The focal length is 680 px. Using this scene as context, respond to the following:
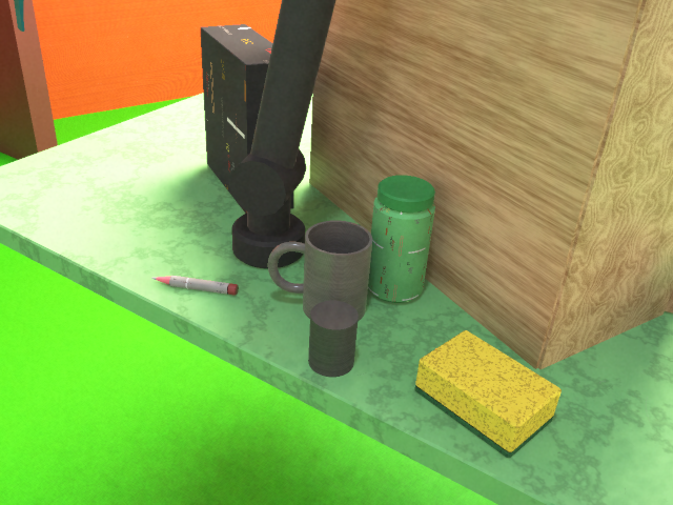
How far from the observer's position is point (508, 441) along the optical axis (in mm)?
541

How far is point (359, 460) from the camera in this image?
1.663 meters

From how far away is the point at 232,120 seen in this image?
83.6 cm

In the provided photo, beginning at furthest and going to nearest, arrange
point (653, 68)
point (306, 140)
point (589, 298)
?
point (306, 140), point (589, 298), point (653, 68)

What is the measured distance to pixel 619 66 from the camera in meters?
0.490

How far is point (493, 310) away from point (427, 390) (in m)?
0.128

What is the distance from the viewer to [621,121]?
1.700ft

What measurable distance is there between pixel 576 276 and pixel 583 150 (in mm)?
118

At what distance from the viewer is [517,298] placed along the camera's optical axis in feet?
2.104

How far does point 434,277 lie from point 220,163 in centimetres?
35.2

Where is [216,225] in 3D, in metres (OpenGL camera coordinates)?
(-0.149, 0.033, -0.837)

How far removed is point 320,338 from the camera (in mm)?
599

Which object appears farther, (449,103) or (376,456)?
(376,456)

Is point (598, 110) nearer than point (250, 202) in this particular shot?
Yes

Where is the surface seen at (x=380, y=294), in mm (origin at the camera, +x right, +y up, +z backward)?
(46, -44, -715)

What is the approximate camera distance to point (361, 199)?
84.2cm

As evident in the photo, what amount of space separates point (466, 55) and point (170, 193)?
453 mm

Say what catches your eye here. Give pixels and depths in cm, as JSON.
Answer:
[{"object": "mug", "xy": [329, 267], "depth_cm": 64.4}, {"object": "cylinder", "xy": [332, 338], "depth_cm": 59.5}, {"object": "marker", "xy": [200, 284], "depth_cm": 71.4}, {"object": "sponge", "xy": [487, 391], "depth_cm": 56.0}]
